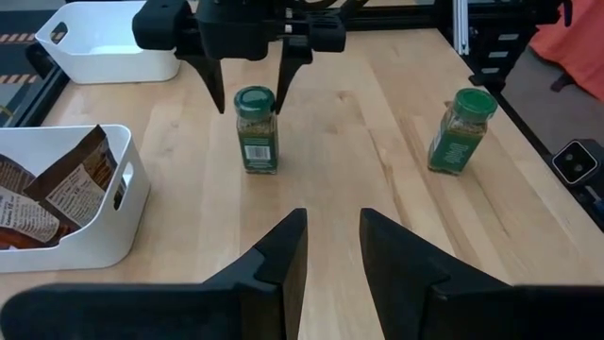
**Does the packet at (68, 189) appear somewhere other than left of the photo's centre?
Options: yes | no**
no

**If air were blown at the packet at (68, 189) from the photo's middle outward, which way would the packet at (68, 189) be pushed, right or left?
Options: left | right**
left

